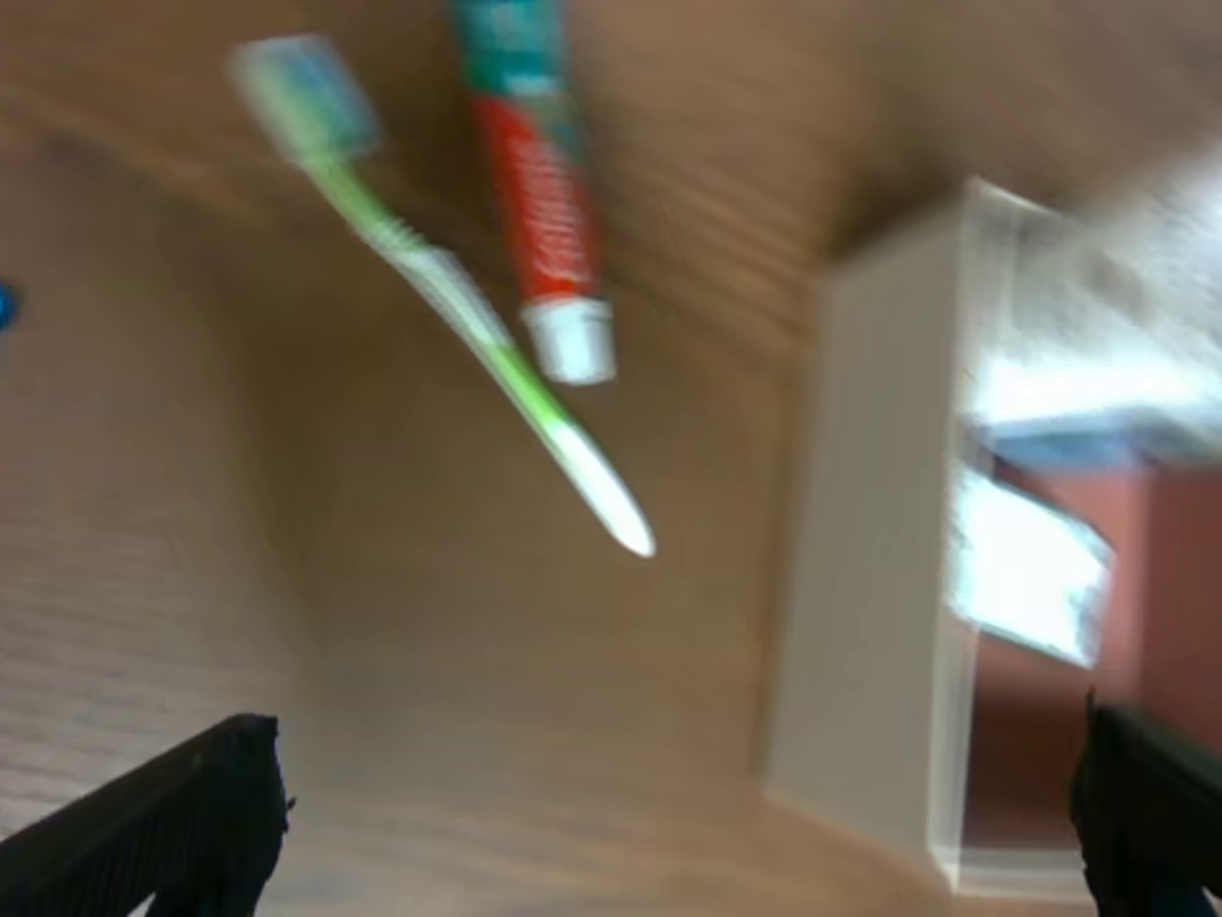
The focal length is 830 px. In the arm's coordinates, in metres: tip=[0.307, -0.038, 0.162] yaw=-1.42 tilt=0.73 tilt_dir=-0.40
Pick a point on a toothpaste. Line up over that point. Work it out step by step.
Toothpaste: at (561, 306)
Going straight down, the gripper lands at: (414, 644)
Offset right in the image ≈ 0.036 m
Offset up in the image ≈ 0.105 m
Image right, in the arm's axes = (cos(yaw), sin(yaw)) = (cos(-1.42), sin(-1.42)) = (0.150, -0.989)
Image up, in the arm's axes = (-sin(yaw), cos(yaw)) = (0.989, 0.150)
Move = offset right × image right + offset up × image up = 0.036 × (0.150, -0.989) + 0.105 × (0.989, 0.150) = (0.109, -0.020) m
Target = tip + move = (0.307, -0.038) + (0.109, -0.020) = (0.416, -0.058) m
Length of the move = √(0.109² + (-0.020)²) = 0.111 m
Lined up before moving (within 0.02 m)? 0.111 ≥ 0.02, so no
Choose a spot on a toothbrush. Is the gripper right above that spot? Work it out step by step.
Toothbrush: at (301, 90)
Going straight down, the gripper lands at: (414, 644)
Offset right in the image ≈ -0.043 m
Offset up in the image ≈ 0.167 m
Image right, in the arm's axes = (cos(yaw), sin(yaw)) = (cos(-1.42), sin(-1.42)) = (0.150, -0.989)
Image up, in the arm's axes = (-sin(yaw), cos(yaw)) = (0.989, 0.150)
Move = offset right × image right + offset up × image up = -0.043 × (0.150, -0.989) + 0.167 × (0.989, 0.150) = (0.159, 0.068) m
Target = tip + move = (0.307, -0.038) + (0.159, 0.068) = (0.466, 0.030) m
Length of the move = √(0.159² + 0.068²) = 0.173 m
Lined up (within 0.02 m)? 0.173 ≥ 0.02, so no
